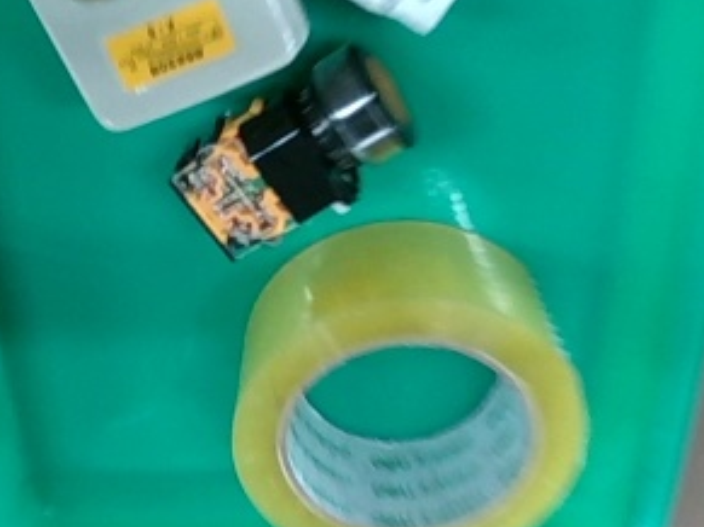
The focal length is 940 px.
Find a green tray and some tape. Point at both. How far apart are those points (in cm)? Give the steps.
Green tray: at (61, 313), depth ≈ 33.0 cm
Tape: at (436, 501), depth ≈ 32.5 cm
Gap across the image ≈ 14.6 cm
Depth gap = 33.0 − 32.5 = 0.5 cm
Distance = √(gap across the image² + depth gap²) = √(14.6² + 0.5²) = 14.6 cm
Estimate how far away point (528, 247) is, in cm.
31.2
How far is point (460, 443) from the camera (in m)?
0.342
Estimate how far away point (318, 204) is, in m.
0.274
